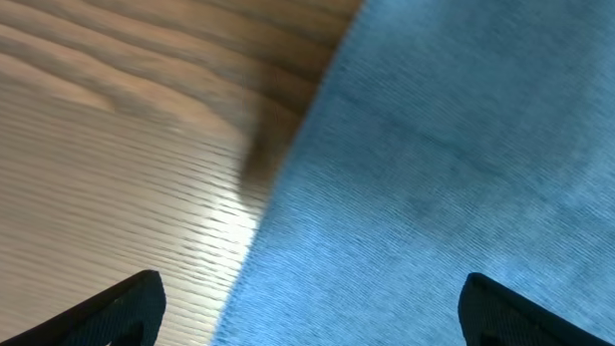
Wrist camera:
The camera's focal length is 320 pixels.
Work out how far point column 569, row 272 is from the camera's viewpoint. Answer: 13.3 cm
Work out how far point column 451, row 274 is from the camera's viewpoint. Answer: 13.7 cm
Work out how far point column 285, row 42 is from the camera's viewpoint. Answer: 11.9 cm
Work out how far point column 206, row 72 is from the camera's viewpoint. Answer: 12.4 cm
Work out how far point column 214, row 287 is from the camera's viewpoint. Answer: 14.7 cm
